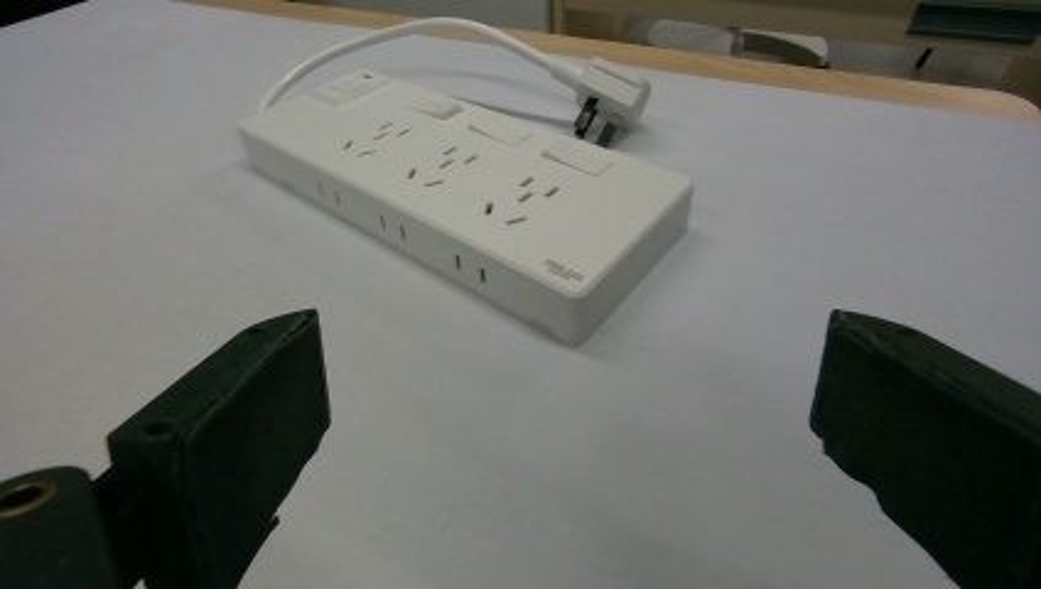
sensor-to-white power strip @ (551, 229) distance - 19.7 cm
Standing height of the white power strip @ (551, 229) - 2.7 cm
